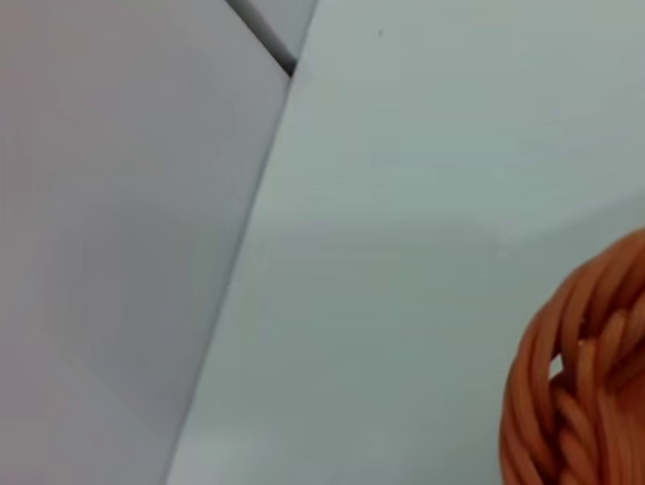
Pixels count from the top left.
the depth at the spot at [620, 78]? I need it in metres. Return JSON.

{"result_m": 0.275}

what is distance of the spot at [194, 266] to the camera
I need it in metres. Return JSON.

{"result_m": 0.278}

What's the straight distance from the spot at [209, 286] over to the spot at [316, 399]? I need it in metres. Return JSON.

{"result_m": 0.040}

Report the depth value at the spot at [496, 209]. I need it in metres. Return JSON.

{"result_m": 0.279}

Estimate the camera's range to the spot at [209, 286]. I need it in metres. Return JSON.

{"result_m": 0.288}

Looking at this photo, what's the depth of the spot at [360, 45]? I need it in metres. Return JSON.

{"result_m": 0.297}

distance from camera to the spot at [564, 74]? I need it in metres. Return JSON.

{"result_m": 0.280}

